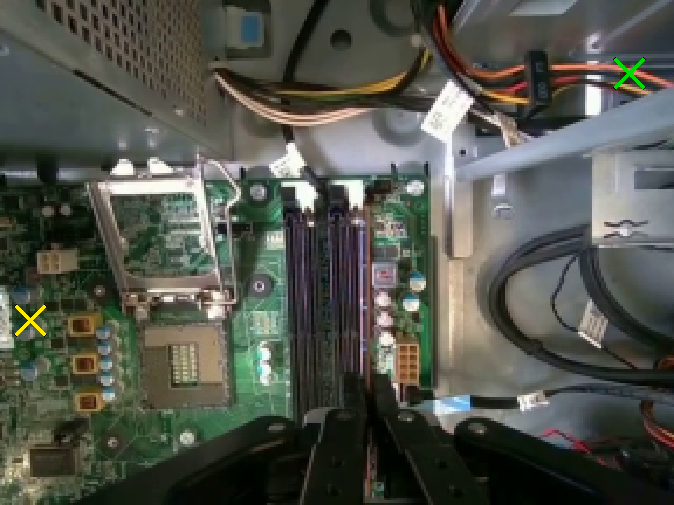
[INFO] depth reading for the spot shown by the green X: 172 mm.
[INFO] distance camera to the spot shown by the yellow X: 192 mm.
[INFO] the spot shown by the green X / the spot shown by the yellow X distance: 287 mm.
